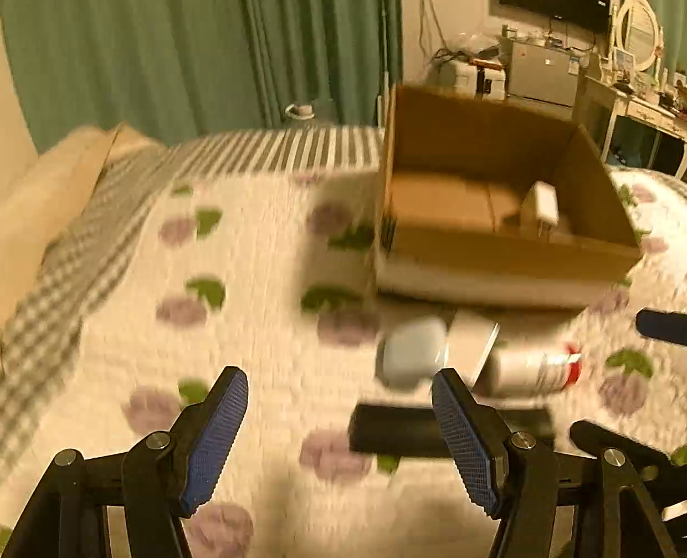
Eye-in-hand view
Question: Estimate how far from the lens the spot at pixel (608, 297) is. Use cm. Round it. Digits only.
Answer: 27

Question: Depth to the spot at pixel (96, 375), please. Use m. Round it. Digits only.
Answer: 0.20

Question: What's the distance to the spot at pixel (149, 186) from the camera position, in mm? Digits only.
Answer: 405

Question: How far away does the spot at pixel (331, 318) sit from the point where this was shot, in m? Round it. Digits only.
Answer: 0.27

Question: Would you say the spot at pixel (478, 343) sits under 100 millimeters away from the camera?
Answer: no

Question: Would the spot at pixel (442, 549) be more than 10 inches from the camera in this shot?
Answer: no

